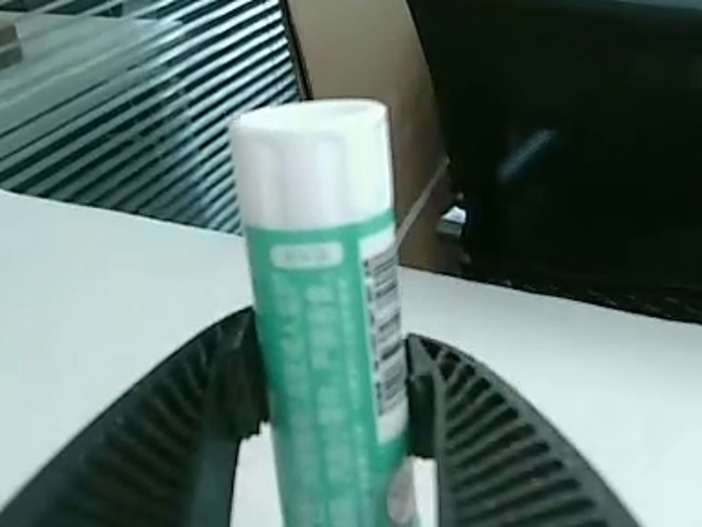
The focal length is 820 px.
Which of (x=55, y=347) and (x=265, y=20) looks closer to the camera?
(x=55, y=347)

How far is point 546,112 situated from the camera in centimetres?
56.8

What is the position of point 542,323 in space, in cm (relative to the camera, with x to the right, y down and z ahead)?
(11.8, 3.7, 50.9)

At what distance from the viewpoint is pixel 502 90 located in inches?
22.53

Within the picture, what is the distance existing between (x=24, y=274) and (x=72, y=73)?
1.198ft

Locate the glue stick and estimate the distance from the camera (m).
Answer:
[316, 316], 0.119 m

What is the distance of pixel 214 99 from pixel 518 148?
600 millimetres

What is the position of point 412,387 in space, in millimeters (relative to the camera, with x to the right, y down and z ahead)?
(9, 19, 127)

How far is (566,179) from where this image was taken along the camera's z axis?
614 mm

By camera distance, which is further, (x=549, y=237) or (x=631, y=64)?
(x=549, y=237)

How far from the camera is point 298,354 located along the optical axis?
0.122 m

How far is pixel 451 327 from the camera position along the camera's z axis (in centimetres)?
51.5

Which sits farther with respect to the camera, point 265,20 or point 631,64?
point 265,20

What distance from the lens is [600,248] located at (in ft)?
2.116

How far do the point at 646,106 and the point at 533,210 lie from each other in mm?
157

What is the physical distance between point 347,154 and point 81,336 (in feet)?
1.556

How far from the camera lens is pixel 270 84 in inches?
47.09

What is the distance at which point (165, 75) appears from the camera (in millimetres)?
1024

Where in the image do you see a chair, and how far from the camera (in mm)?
(635, 119), 533 mm
